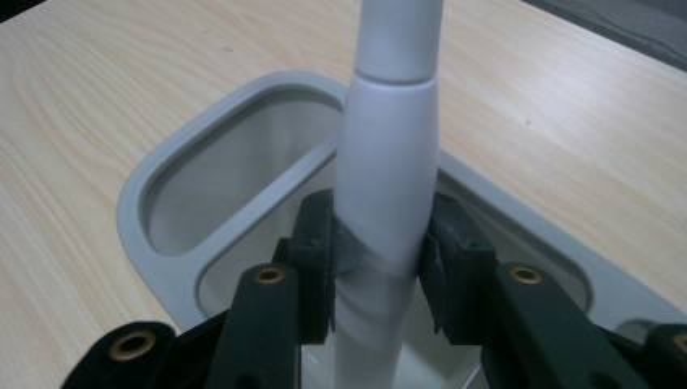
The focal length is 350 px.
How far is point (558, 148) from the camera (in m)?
0.231
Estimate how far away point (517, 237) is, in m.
0.094
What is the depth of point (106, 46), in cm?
29.1
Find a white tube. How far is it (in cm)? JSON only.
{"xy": [388, 153], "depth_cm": 7.8}
